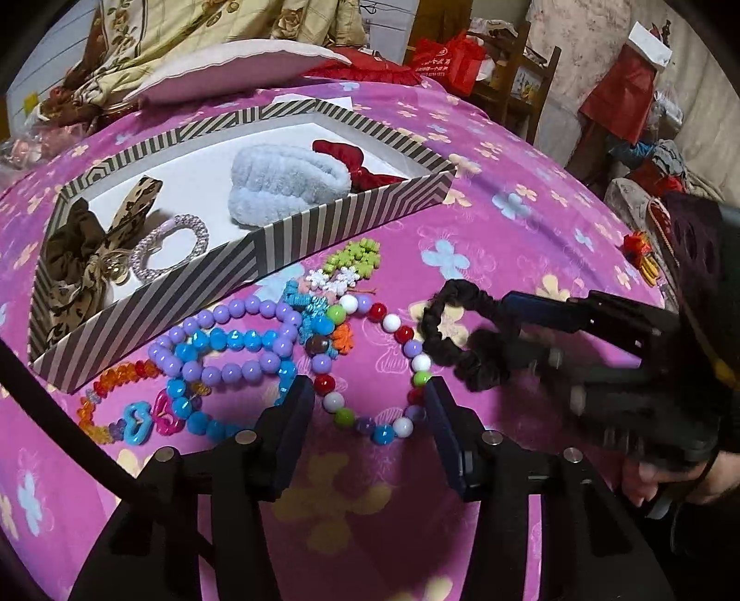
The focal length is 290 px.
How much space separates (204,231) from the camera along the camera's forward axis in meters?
0.164

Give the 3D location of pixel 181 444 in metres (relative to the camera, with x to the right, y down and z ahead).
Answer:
(-0.086, 0.061, 0.098)

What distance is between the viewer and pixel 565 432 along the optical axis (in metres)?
0.134

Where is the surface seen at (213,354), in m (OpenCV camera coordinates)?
(-0.079, 0.022, 0.126)

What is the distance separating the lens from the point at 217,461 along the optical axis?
60mm

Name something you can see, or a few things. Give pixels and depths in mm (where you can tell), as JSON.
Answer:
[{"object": "white pillow", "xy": [241, 69]}, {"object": "red bag", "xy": [448, 60]}, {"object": "pink quilt", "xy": [508, 241], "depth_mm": 232}, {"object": "floral yellow blanket", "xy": [184, 27]}, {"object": "wooden chair", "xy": [522, 93], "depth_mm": 900}]

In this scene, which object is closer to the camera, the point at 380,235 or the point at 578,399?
the point at 578,399

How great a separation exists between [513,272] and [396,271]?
0.331 feet

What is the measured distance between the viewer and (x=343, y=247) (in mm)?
185

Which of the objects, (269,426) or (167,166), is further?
(167,166)

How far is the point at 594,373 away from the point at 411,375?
8.9 cm

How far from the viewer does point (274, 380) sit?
12.6cm

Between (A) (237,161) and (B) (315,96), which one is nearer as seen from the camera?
(A) (237,161)

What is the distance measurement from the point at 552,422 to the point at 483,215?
190 mm

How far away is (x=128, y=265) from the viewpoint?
13.6 centimetres

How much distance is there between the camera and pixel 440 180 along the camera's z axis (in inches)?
8.17

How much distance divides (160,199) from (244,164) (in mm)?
107

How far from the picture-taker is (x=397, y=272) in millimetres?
181
